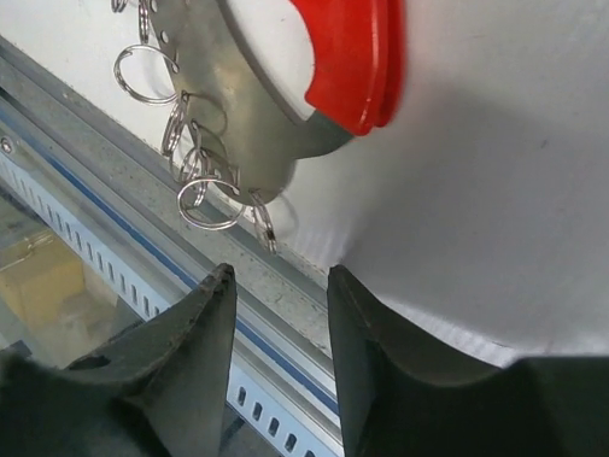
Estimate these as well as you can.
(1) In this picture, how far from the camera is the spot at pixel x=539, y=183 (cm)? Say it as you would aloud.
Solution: Ten centimetres
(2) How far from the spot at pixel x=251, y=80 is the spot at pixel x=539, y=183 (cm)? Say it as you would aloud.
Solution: Eight centimetres
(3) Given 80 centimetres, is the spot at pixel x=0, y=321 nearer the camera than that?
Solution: Yes
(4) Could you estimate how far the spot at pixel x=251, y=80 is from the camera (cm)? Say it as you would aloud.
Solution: Fourteen centimetres
